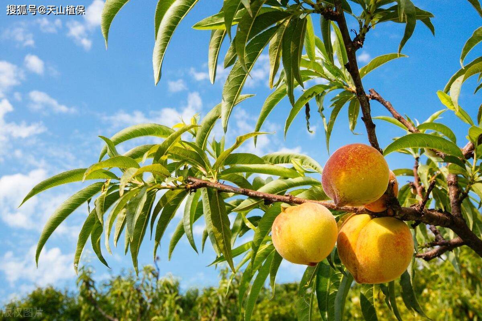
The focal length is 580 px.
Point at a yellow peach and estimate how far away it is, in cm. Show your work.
Pixel: (375, 248)
Edges: (337, 239), (411, 257)
Size in pixels = √((411 − 337)² + (257 − 239)²) = 76 px
Actual size ≈ 6.8 cm
Distance from the camera = focal length × actual size / size in pixels = 580 × 6.8 / 76 = 51.9 cm
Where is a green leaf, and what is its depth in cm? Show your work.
Pixel: (242, 74)
Edges: (222, 127), (274, 26)
Size in pixels = √((274 − 222)² + (127 − 26)²) = 114 px
Actual size ≈ 10.8 cm
Distance from the camera = focal length × actual size / size in pixels = 580 × 10.8 / 114 = 54.9 cm
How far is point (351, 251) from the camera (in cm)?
51.9
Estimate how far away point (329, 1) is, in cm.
50.9
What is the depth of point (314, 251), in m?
0.502
